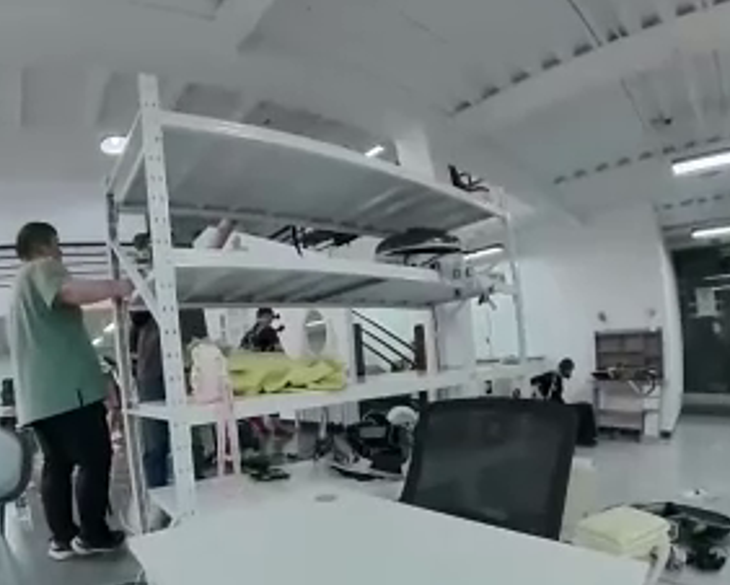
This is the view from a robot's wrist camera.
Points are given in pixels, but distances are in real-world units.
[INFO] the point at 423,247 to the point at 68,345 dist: 1.6 meters
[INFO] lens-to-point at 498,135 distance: 3.7 meters
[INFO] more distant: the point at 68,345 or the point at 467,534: the point at 68,345
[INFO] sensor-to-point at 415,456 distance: 1.2 meters
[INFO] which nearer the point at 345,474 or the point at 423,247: the point at 345,474
